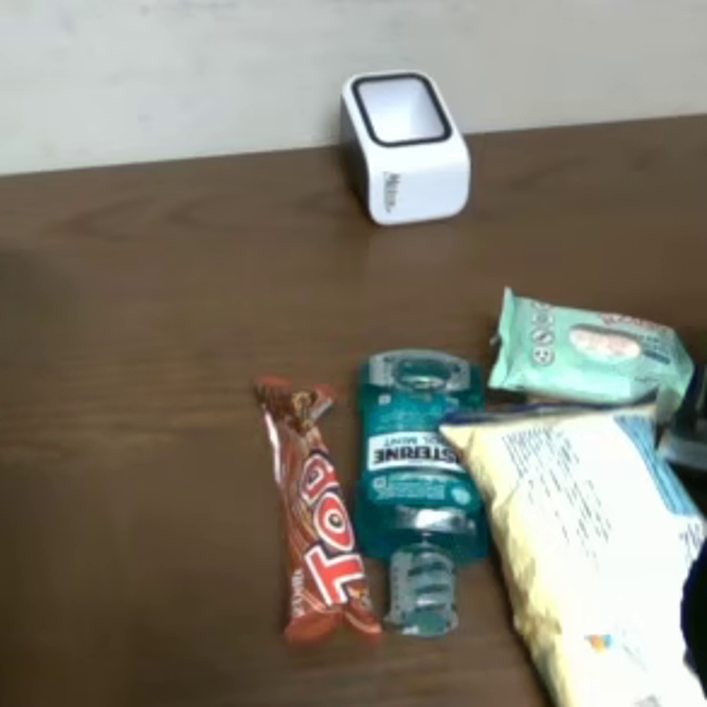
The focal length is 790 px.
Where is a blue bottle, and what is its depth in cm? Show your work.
Pixel: (423, 529)
Endpoints: (358, 493), (476, 493)
Span in the image = 476 - 358 = 118 px
Actual span ≈ 6.1 cm
Depth = focal length * actual span / span in the image = 790 * 6.1 / 118 = 40.8 cm
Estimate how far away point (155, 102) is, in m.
0.705
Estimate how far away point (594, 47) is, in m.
0.760
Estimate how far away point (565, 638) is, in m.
0.353
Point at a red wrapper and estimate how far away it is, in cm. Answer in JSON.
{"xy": [326, 575], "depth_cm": 37.8}
